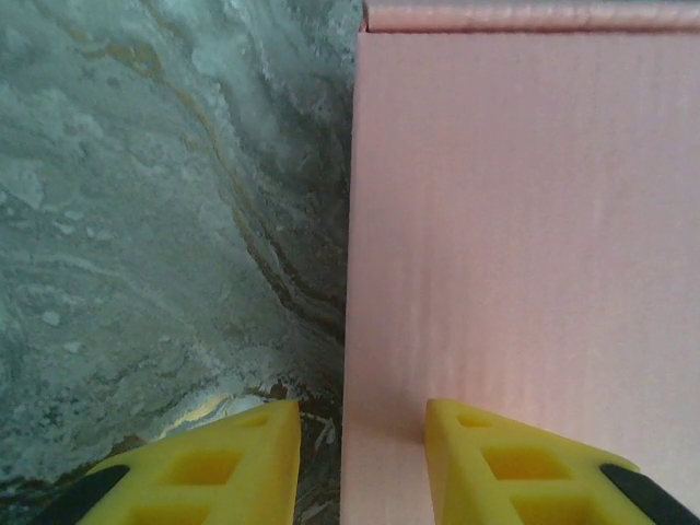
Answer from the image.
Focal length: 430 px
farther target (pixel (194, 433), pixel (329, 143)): Pixel (329, 143)
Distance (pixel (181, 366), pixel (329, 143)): 7.3 cm
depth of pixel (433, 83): 9.2 cm
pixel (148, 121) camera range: 9.1 cm
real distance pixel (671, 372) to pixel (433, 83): 8.3 cm
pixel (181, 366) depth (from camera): 9.8 cm
